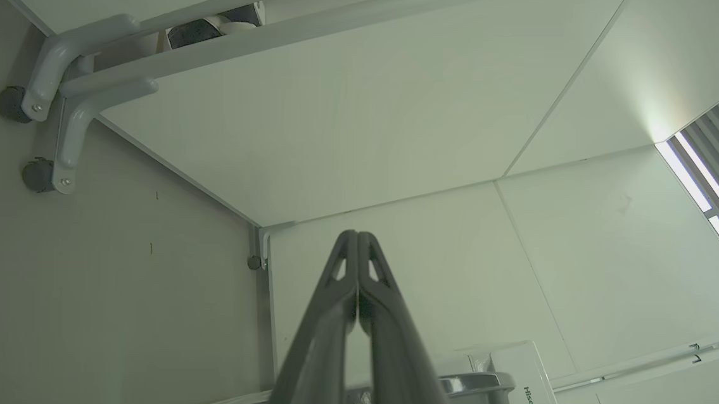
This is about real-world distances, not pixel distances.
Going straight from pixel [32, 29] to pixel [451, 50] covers 80.7 cm.
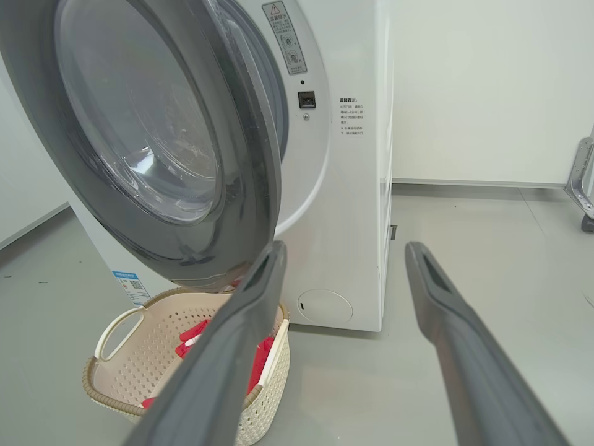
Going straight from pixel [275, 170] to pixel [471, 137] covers 84.4 cm.
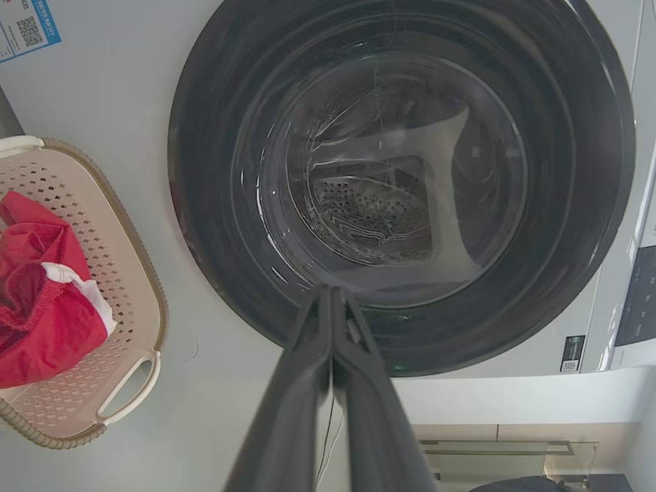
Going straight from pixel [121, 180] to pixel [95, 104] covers 8.8 cm.
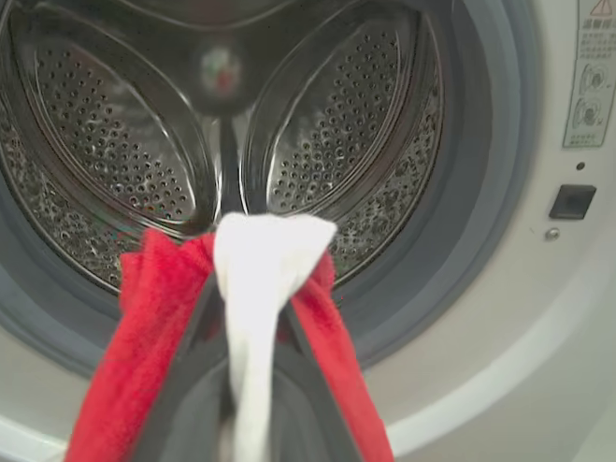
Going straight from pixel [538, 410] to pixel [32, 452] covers 34.6 cm.
